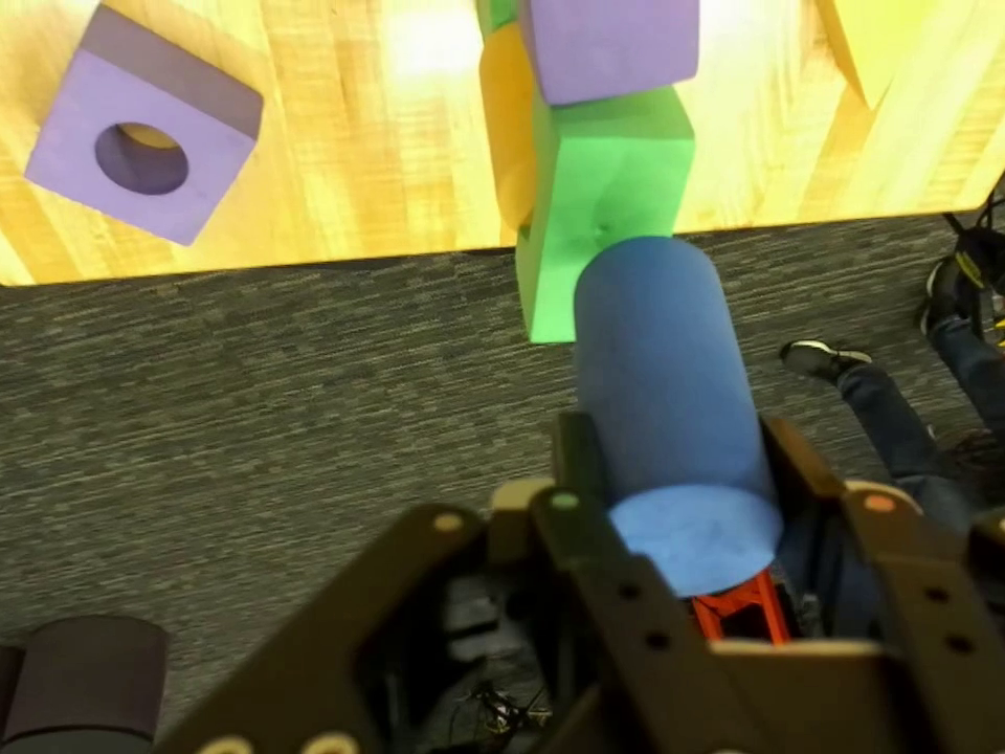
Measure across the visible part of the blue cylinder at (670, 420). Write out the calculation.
Physical size ≈ 8.9 cm
Opposite edges: (623, 242), (716, 592)
Size in the image = √((716 - 623)² + (592 - 242)²) = 362 px
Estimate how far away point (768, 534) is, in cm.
15.2
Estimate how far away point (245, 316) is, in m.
2.034
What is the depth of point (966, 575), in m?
0.099
